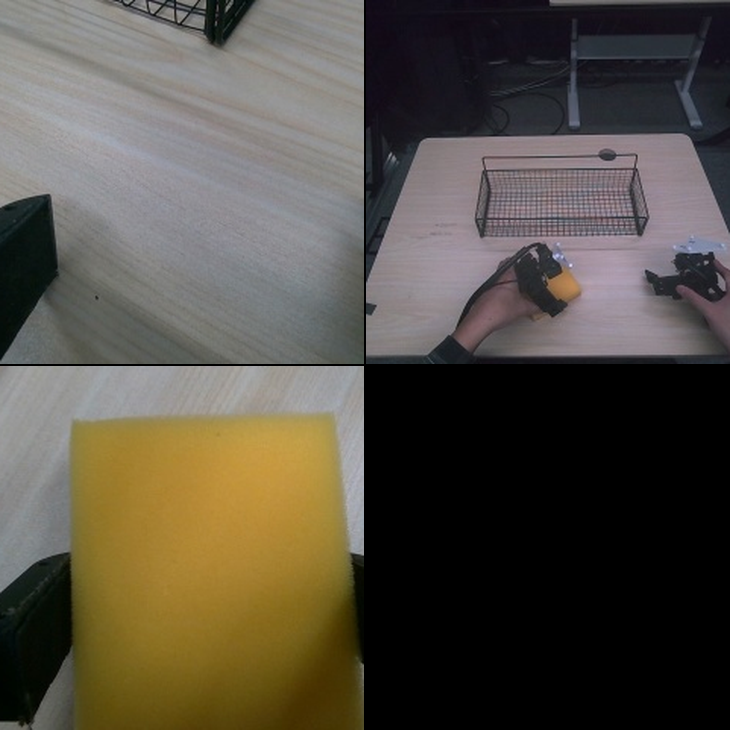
In this picture, how far from the camera is the spot at pixel (217, 586)? About 7.5 centimetres.
Estimate the camera's range to the spot at pixel (126, 479). About 7.6 centimetres.
Depth estimate for the spot at pixel (31, 506), please. About 10.9 centimetres.
what is distance between the yellow sponge at (210, 571) and the spot at pixel (126, 479) About 2.9 centimetres.
At what distance from the camera does the yellow sponge at (210, 571) appear? About 7.5 centimetres.
Roughly how far is the spot at pixel (205, 510) from the spot at pixel (217, 586) in the actual scene? About 1.8 centimetres.
Is the spot at pixel (205, 568) at less than 3 centimetres from the camera? True or false? False.
Can you tell how far the spot at pixel (205, 510) is from the camera? About 7.6 centimetres.
